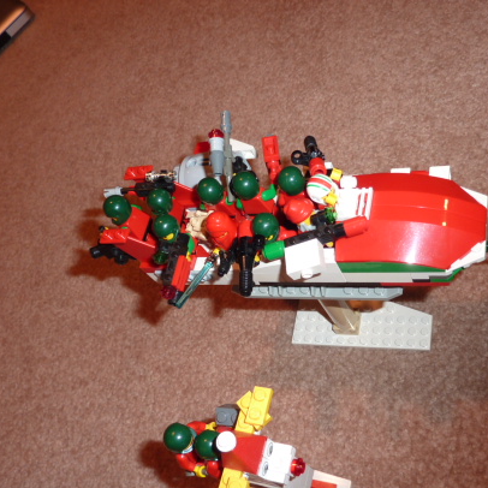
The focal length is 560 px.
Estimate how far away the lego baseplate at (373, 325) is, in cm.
38.6
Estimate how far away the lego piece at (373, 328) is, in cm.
38.6
